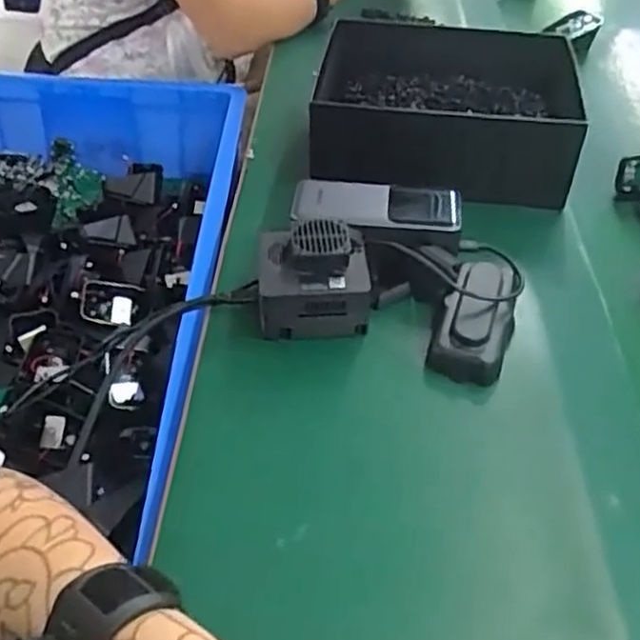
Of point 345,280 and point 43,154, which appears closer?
point 345,280

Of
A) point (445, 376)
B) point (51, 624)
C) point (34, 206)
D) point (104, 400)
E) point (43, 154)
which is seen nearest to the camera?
point (51, 624)

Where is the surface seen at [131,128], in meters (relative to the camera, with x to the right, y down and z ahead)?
(-0.241, -0.246, 0.910)

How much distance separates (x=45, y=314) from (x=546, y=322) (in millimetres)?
461

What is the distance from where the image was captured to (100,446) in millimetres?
619

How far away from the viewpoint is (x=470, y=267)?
544 millimetres

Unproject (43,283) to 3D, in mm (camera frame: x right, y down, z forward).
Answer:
(-290, -39, 754)

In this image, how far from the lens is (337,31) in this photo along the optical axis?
75.9cm

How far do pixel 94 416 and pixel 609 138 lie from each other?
535 millimetres

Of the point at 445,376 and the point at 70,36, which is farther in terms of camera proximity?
the point at 70,36

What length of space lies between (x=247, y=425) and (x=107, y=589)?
22.0cm

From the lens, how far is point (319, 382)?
50.2 cm

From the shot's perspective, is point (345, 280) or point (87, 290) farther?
point (87, 290)

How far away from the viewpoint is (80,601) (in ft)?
0.89

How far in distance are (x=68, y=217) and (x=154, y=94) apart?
0.609 feet

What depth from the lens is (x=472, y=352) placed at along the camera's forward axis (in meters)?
0.49

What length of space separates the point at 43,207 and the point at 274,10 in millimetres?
380

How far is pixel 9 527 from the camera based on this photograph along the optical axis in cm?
30.9

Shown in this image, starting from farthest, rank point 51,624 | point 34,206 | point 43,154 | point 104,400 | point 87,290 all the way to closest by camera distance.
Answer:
point 43,154 > point 34,206 > point 87,290 > point 104,400 > point 51,624

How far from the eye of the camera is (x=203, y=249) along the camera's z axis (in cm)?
90.1

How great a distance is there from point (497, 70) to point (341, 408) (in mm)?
441

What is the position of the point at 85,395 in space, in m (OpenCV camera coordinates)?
(-0.214, 0.068, 0.660)

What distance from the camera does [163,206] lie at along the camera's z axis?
83.8 centimetres
